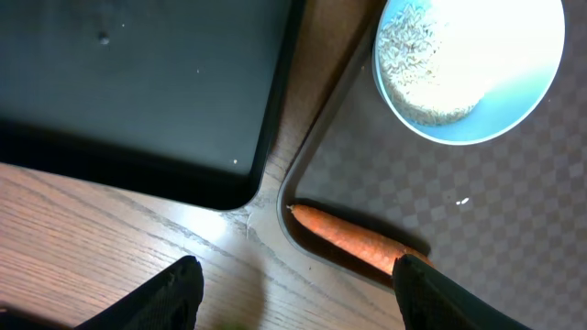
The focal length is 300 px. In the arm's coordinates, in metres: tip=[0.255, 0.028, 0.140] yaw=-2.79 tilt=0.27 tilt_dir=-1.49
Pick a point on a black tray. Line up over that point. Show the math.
Black tray: at (138, 92)
Where the gripper would land: (280, 170)
Offset right in the image: about -0.106 m
Offset up in the image: about 0.061 m
Image right, in the arm's axes = (cos(yaw), sin(yaw)) = (cos(-2.79), sin(-2.79)) = (-0.939, -0.344)
Image up, in the arm's axes = (-sin(yaw), cos(yaw)) = (0.344, -0.939)
Move = offset right * image right + offset up * image up = -0.106 * (-0.939, -0.344) + 0.061 * (0.344, -0.939) = (0.121, -0.021) m
New position = tip + move = (0.255, 0.028) + (0.121, -0.021) = (0.376, 0.007) m
Distance to move = sqrt(0.121^2 + (-0.021)^2) = 0.123 m
Lined up already (within 0.02 m)? 0.123 >= 0.02, so no
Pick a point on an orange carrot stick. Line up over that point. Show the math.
Orange carrot stick: at (353, 240)
Where the gripper would land: (280, 170)
Offset right in the image: about 0.057 m
Offset up in the image: about -0.052 m
Image right, in the arm's axes = (cos(yaw), sin(yaw)) = (cos(-2.79), sin(-2.79)) = (-0.939, -0.344)
Image up, in the arm's axes = (-sin(yaw), cos(yaw)) = (0.344, -0.939)
Move = offset right * image right + offset up * image up = 0.057 * (-0.939, -0.344) + (-0.052) * (0.344, -0.939) = (-0.071, 0.029) m
New position = tip + move = (0.255, 0.028) + (-0.071, 0.029) = (0.184, 0.057) m
Distance to move = sqrt((-0.071)^2 + 0.029^2) = 0.077 m
Lined up already (within 0.02 m)? 0.077 >= 0.02, so no
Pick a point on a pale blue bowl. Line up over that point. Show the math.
Pale blue bowl: at (468, 63)
Where the gripper would land: (280, 170)
Offset right in the image: about 0.136 m
Offset up in the image: about 0.085 m
Image right, in the arm's axes = (cos(yaw), sin(yaw)) = (cos(-2.79), sin(-2.79)) = (-0.939, -0.344)
Image up, in the arm's axes = (-sin(yaw), cos(yaw)) = (0.344, -0.939)
Move = offset right * image right + offset up * image up = 0.136 * (-0.939, -0.344) + 0.085 * (0.344, -0.939) = (-0.098, -0.127) m
New position = tip + move = (0.255, 0.028) + (-0.098, -0.127) = (0.157, -0.099) m
Distance to move = sqrt((-0.098)^2 + (-0.127)^2) = 0.160 m
Lined up already (within 0.02 m)? 0.160 >= 0.02, so no
